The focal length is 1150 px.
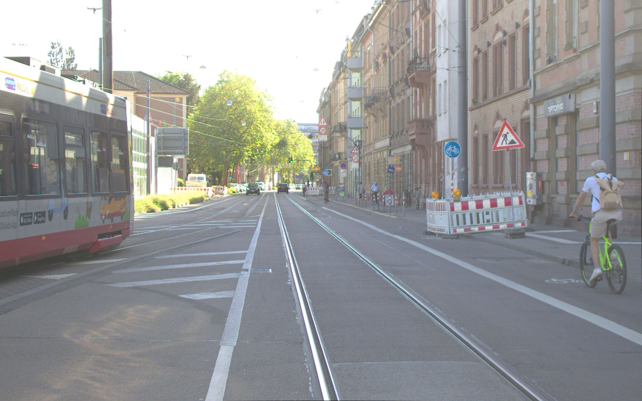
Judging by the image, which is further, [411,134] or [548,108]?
[411,134]

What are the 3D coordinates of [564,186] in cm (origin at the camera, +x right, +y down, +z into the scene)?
(759, -29, 3541)

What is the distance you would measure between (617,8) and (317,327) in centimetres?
1669

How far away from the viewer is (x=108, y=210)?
21644 millimetres

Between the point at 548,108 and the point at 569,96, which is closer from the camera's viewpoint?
the point at 569,96

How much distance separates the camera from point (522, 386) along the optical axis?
8.65 m

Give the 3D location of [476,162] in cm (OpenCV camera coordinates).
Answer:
(645, -138, 4671)

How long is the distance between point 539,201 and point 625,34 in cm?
1116

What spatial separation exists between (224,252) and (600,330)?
12934 millimetres

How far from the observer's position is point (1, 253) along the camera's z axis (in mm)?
15647

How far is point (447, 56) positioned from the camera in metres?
54.7

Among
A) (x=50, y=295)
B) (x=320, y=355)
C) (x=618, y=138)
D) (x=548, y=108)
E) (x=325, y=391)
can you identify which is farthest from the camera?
(x=548, y=108)

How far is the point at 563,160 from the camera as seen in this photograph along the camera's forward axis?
35.4 meters

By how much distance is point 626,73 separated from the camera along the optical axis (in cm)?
2606

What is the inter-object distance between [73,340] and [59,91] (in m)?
8.78

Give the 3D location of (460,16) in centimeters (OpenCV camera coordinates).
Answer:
(633, -799, 5108)

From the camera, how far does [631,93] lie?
2753cm

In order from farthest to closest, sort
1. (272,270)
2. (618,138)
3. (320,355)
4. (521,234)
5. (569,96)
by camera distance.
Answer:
(569,96)
(521,234)
(618,138)
(272,270)
(320,355)

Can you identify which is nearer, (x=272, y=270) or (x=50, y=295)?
(x=50, y=295)

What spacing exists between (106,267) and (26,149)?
2.88 meters

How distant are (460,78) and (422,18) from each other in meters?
19.0

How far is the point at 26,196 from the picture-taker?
16.7 m

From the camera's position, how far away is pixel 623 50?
2607 centimetres
